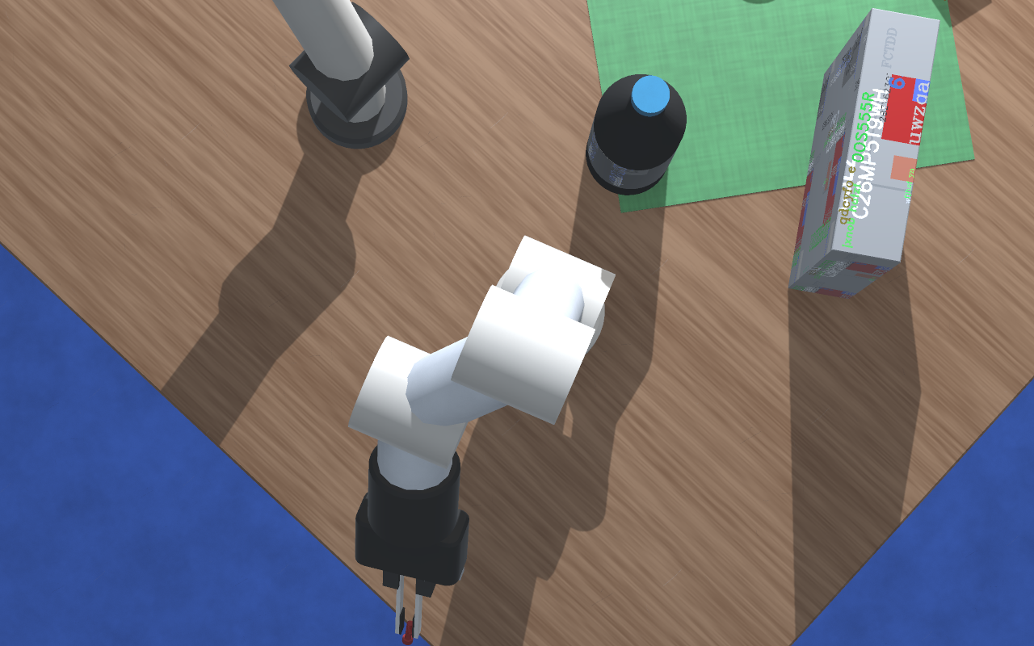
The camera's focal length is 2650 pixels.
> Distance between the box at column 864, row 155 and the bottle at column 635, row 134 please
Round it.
Approx. 0.2m
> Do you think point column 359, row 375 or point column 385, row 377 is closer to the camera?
Point column 385, row 377
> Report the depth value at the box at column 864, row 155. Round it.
Approx. 2.1m
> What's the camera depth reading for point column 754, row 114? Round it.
Approx. 2.4m
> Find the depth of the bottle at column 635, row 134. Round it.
Approx. 2.2m
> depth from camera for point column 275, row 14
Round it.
Approx. 2.4m
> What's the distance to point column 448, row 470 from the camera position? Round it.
Approx. 2.1m
